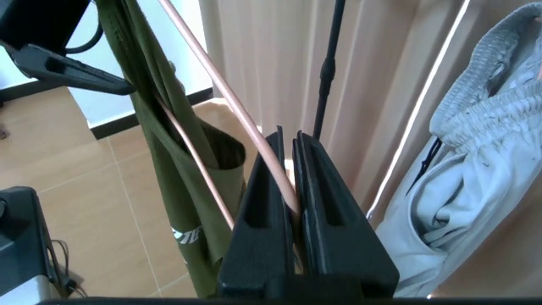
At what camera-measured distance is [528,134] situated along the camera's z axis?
9.65 inches

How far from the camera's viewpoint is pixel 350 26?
70.6 cm

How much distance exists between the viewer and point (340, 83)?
0.831m

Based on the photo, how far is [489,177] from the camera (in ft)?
0.817

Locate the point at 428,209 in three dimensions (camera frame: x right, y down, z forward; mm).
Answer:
(174, 60, 298)

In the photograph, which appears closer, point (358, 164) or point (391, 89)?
point (391, 89)

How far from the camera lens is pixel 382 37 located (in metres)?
0.621

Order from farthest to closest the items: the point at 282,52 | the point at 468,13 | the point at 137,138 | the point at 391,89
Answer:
1. the point at 137,138
2. the point at 282,52
3. the point at 391,89
4. the point at 468,13

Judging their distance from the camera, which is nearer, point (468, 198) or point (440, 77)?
point (468, 198)

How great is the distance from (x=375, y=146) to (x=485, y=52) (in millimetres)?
455

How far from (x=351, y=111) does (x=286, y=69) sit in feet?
0.938

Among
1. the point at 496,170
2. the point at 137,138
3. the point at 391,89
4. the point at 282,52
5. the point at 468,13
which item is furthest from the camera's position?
the point at 137,138

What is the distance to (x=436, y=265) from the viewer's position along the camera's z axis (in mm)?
312

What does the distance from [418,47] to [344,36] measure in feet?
0.727

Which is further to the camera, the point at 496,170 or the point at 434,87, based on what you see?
the point at 434,87

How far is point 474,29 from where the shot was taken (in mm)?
476

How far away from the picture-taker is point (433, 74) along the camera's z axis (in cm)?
57.5

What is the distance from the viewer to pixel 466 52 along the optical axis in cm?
50.1

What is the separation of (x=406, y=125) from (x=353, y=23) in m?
0.292

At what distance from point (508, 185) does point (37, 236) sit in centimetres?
62.9

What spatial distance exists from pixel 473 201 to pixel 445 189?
0.102 ft

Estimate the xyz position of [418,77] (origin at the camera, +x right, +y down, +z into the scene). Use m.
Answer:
(0.329, -0.169, 0.601)

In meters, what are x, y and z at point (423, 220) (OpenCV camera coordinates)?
(0.172, 0.074, 0.305)
